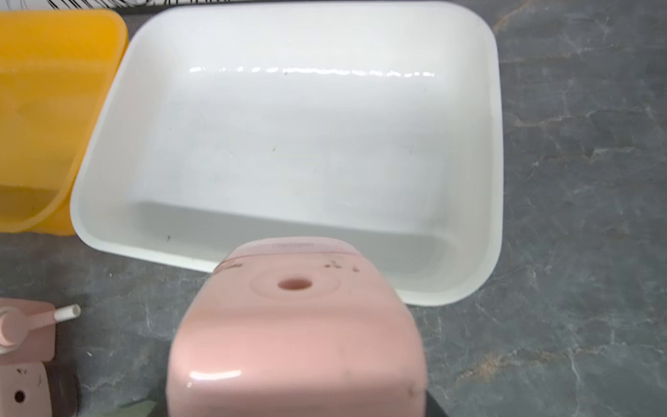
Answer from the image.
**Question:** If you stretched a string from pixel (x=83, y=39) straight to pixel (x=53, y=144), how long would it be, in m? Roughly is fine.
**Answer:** 0.13 meters

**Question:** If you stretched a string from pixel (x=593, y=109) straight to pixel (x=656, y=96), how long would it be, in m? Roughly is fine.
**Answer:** 0.05 meters

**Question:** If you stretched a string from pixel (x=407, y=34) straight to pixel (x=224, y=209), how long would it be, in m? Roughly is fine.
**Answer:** 0.24 meters

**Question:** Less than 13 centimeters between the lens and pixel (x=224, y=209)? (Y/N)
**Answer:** N

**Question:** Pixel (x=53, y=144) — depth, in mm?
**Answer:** 364 millimeters

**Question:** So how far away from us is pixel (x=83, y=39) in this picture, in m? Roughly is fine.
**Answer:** 0.37 meters

